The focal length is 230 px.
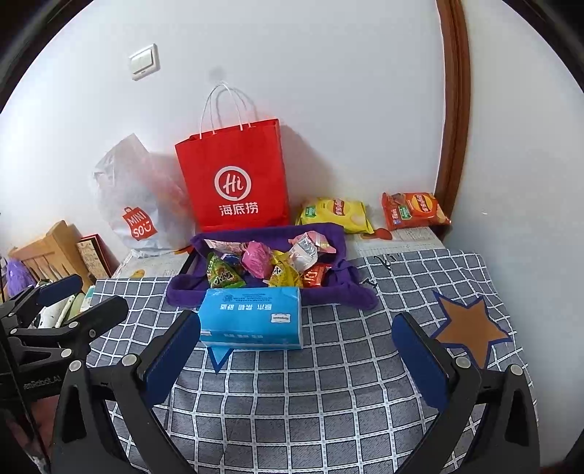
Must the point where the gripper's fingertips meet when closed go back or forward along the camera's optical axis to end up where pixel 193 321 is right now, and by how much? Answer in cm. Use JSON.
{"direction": "back", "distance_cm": 3.0}

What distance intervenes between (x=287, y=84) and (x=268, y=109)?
7.9 centimetres

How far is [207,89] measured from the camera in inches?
15.99

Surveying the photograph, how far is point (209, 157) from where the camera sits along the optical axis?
1.406 feet

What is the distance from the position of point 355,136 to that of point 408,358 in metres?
0.55

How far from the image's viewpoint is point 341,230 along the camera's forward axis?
491mm

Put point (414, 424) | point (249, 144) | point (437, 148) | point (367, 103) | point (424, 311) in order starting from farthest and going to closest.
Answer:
point (437, 148) > point (367, 103) > point (249, 144) > point (424, 311) > point (414, 424)

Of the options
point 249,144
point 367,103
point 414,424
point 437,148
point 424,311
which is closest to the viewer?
point 414,424

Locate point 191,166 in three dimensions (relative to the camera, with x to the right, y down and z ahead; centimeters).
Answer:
(-23.4, -18.2, 43.8)

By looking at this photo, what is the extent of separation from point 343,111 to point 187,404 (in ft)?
2.16

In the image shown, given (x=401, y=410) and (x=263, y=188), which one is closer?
(x=401, y=410)

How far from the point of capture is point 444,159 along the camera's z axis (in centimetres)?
51.1

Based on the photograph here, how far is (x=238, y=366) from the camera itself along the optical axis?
29.5 centimetres

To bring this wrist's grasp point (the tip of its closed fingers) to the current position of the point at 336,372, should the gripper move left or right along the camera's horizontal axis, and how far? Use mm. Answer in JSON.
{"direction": "right", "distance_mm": 54}

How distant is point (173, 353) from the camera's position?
77 millimetres

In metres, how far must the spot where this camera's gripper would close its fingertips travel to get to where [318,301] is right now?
0.26

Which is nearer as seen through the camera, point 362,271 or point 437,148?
point 362,271

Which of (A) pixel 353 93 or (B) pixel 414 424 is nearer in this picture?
(B) pixel 414 424

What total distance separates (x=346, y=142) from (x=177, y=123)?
43.9cm

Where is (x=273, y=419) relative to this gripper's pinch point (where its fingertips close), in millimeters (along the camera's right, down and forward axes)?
(-30, 175, 89)

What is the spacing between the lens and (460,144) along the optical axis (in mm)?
448

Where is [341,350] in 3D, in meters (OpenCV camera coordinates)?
(0.065, 0.152, 0.305)

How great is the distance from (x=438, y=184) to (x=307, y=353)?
0.61 m

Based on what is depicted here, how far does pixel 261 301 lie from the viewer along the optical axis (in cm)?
31.9

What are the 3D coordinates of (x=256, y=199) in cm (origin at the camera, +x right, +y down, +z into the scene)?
(-9.3, -10.9, 49.6)

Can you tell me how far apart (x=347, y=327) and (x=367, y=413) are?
14.5 cm

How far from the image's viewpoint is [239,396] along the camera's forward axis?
25.4 cm
